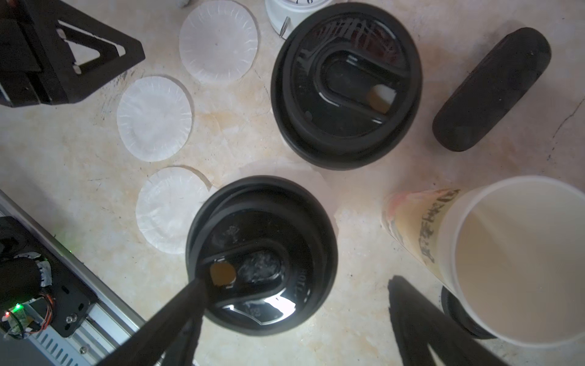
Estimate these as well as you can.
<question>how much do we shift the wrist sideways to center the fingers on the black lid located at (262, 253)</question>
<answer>1.8 cm to the left</answer>
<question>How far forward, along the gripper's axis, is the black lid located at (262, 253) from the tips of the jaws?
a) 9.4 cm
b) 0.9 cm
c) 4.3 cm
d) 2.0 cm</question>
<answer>d</answer>
